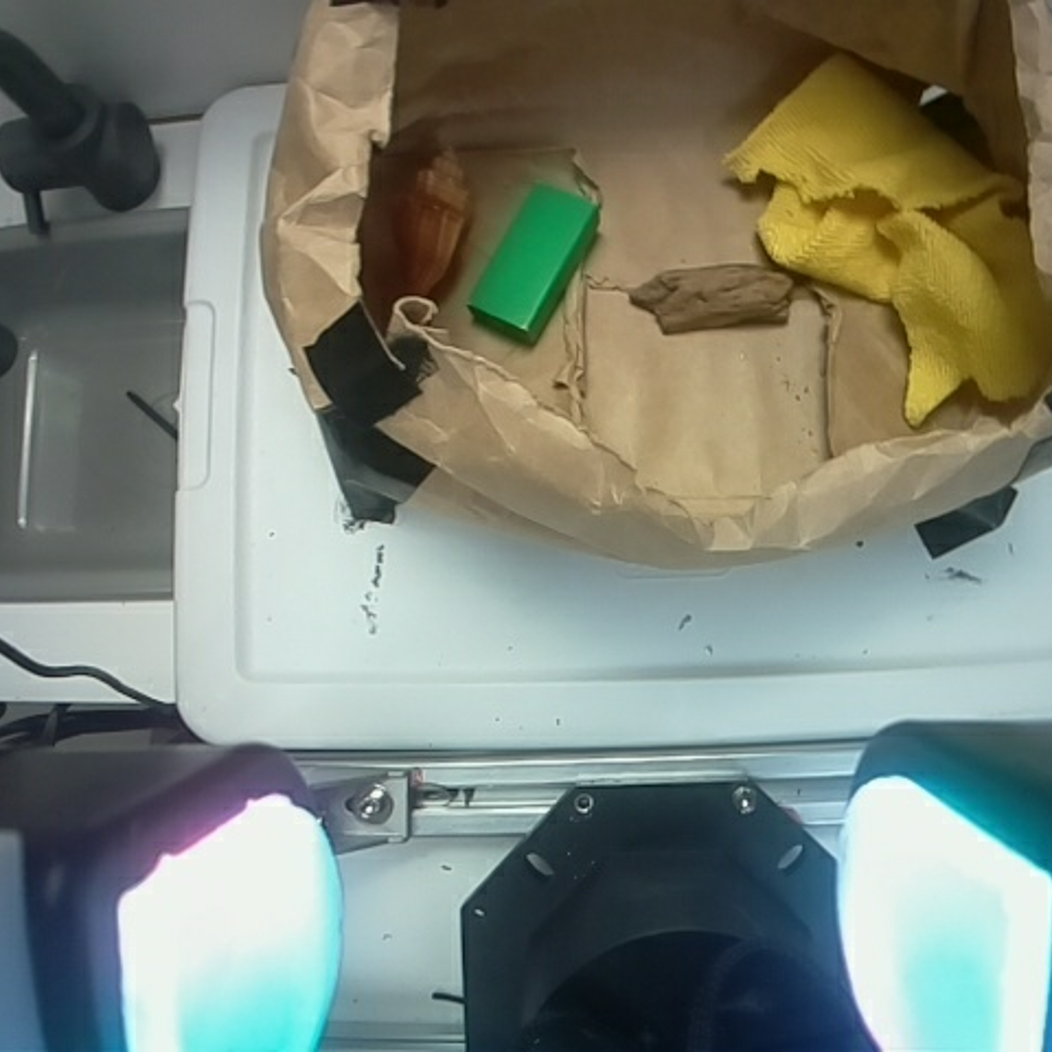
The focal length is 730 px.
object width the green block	3.1 cm
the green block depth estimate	28.5 cm
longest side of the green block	6.5 cm
